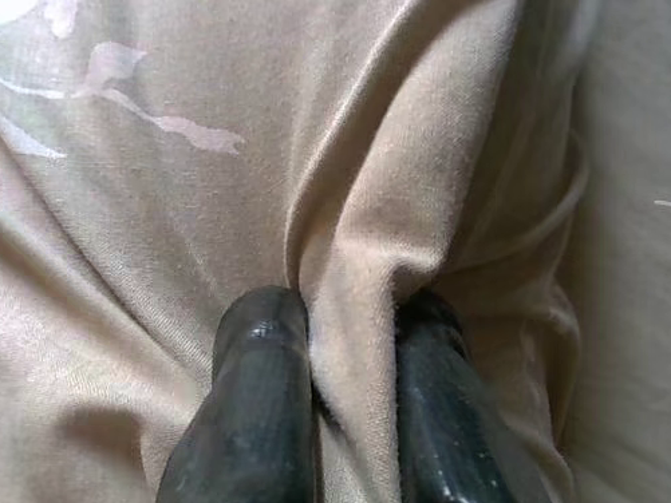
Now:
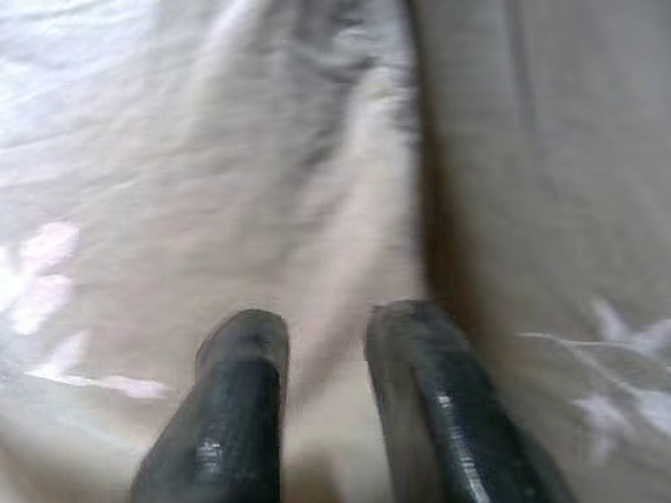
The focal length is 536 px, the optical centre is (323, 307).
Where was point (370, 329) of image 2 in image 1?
moved
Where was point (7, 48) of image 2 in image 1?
out of view
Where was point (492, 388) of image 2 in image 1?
on the gripper
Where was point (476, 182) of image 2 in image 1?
out of view
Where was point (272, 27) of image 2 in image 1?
out of view
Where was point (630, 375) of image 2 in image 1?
out of view
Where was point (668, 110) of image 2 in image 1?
out of view
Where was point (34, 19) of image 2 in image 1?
out of view
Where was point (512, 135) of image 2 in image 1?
out of view
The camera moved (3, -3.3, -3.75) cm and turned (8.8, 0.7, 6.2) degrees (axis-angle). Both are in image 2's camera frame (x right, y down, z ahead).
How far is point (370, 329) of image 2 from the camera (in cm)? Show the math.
Match in image 1: it moved, so can't triangulate
Depth ≈ 10.2 cm
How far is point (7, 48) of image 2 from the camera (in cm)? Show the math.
Match in image 1: out of view, so can't triangulate
Depth ≈ 16.7 cm
